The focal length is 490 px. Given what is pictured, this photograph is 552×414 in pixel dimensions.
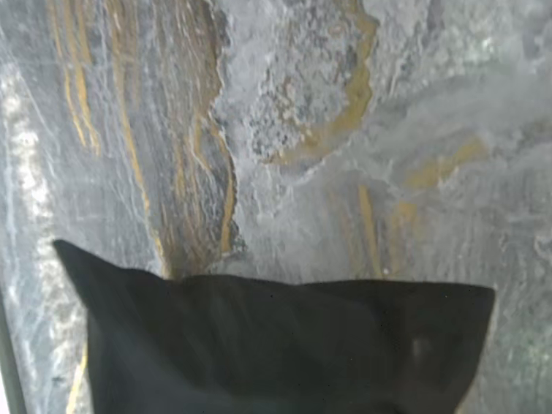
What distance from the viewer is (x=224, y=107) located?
12.8 cm

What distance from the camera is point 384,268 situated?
131 mm

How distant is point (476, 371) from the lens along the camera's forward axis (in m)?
0.12

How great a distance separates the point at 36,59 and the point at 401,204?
99mm

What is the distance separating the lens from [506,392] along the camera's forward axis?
0.13 meters

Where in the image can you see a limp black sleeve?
(273, 409)

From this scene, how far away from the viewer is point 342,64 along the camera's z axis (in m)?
0.13

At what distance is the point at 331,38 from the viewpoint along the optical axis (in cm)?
13.3

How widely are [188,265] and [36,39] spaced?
0.211ft

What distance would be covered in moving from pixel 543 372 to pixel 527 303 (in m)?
0.02

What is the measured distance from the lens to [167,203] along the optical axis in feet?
0.41

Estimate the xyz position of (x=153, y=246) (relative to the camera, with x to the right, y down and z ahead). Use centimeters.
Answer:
(-3.2, 1.0, 12.3)

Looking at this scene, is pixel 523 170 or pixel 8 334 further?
pixel 523 170

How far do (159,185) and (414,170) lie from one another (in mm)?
67

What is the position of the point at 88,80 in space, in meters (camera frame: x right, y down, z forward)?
(-0.047, -0.029, 0.124)

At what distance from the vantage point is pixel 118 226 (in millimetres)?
122
